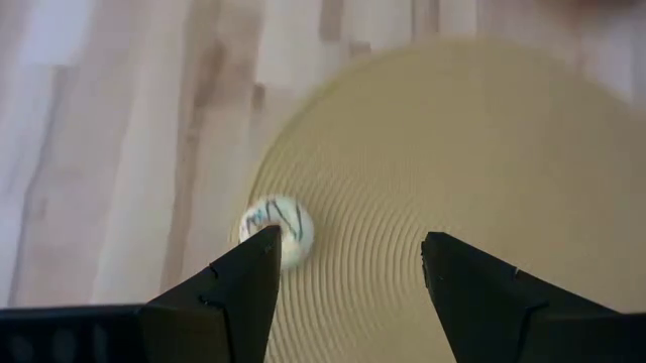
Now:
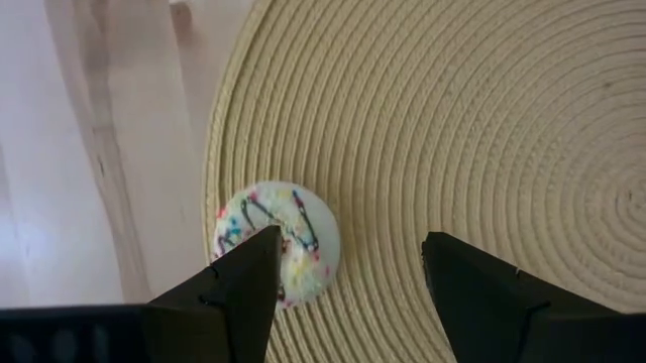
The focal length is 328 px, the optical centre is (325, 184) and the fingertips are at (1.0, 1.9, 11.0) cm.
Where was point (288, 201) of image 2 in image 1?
[292, 208]
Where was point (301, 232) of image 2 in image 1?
[294, 226]
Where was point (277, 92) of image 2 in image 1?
[300, 149]
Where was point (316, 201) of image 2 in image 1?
[306, 213]
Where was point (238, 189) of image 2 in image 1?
[261, 196]
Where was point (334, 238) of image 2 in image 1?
[311, 236]
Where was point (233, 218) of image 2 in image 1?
[259, 209]
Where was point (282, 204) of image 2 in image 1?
[288, 209]
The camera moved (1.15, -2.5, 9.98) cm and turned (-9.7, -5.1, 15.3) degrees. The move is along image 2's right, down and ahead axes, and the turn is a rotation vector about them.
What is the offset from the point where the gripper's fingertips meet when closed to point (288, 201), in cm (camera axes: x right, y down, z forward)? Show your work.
Same point in image 1: (292, 208)
Lens distortion: small
Without the rotation = (292, 208) rotated by (9.7, 5.1, -15.3) degrees = (321, 157)
Disparity in y = 157 - 201 = -44 px
Pixels from centre = 157 - 184 = -27 px
Depth = (focal length * move down - pixels from centre * move ahead) / disparity = (328 * (-2.5) - (-27) * 9.98) / (-44) = (-820 - (-269.46)) / (-44) = -550.54 / (-44) = 12.5 cm
Right of the camera = (x - centre x) * depth / focal length = (288 - 325) * 12.5 / 328 = -1.4 cm
Down from the camera = (y - centre y) * depth / focal length = (201 - 184) * 12.5 / 328 = 0.6 cm
Offset = (right, down, depth) - fingertips = (-1.4, 0.6, 12.5) - (1.0, 1.9, 11.0) = (-2.4, -1.3, 1.5) cm
Between the fingers? no
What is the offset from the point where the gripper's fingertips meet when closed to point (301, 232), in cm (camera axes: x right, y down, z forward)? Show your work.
Same point in image 1: (294, 226)
Lens distortion: small
Without the rotation = (294, 226) rotated by (9.7, 5.1, -15.3) degrees = (328, 174)
Disparity in y = 174 - 232 = -58 px
Pixels from centre = 174 - 184 = -10 px
Depth = (focal length * move down - pixels from centre * move ahead) / disparity = (328 * (-2.5) - (-10) * 9.98) / (-58) = (-820 - (-99.8)) / (-58) = -720.2 / (-58) = 12.4 cm
Right of the camera = (x - centre x) * depth / focal length = (301 - 325) * 12.4 / 328 = -0.9 cm
Down from the camera = (y - centre y) * depth / focal length = (232 - 184) * 12.4 / 328 = 1.8 cm
Offset = (right, down, depth) - fingertips = (-0.9, 1.8, 12.4) - (1.0, 1.9, 11.0) = (-1.9, -0.1, 1.4) cm
Between the fingers? maybe
